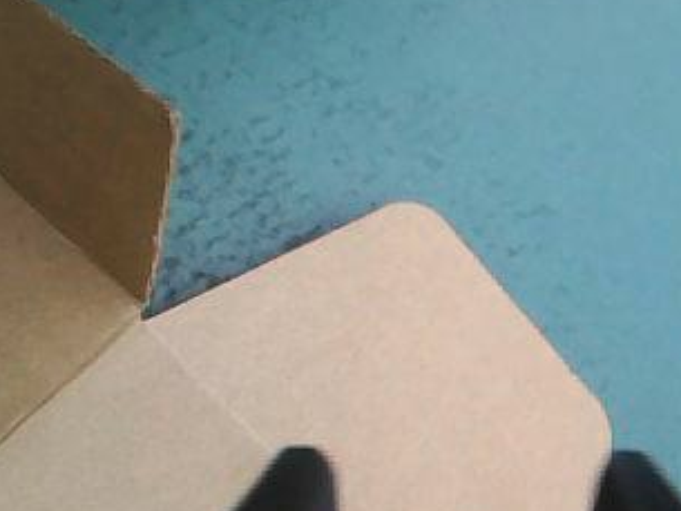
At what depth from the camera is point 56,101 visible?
28.0cm

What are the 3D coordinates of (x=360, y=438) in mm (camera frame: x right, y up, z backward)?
(7, -60, -366)

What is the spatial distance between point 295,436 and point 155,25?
14.0 centimetres

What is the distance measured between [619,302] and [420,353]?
84 mm

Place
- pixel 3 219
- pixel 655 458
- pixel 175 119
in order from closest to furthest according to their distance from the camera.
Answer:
pixel 175 119 < pixel 3 219 < pixel 655 458

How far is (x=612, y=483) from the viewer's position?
113 millimetres

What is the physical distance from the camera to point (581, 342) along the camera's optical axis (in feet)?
1.310

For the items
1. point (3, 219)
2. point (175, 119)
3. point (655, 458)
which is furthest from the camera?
point (655, 458)

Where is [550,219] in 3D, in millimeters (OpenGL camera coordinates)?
(77, 13, -402)

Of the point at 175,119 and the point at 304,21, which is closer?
the point at 175,119

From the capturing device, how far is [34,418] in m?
0.334

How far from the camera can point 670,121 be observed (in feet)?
1.399

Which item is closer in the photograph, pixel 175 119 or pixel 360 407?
pixel 175 119

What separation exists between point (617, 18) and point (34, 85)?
0.780ft

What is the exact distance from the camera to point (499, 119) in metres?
0.401

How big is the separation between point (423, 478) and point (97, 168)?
0.154 meters

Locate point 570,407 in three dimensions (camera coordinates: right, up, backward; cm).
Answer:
(8.3, -5.5, -39.4)

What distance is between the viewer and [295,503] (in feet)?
0.349

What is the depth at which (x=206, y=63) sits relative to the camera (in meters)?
0.368

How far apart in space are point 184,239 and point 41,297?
0.152 ft

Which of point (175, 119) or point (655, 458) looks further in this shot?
point (655, 458)

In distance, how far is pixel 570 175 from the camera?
40.8cm
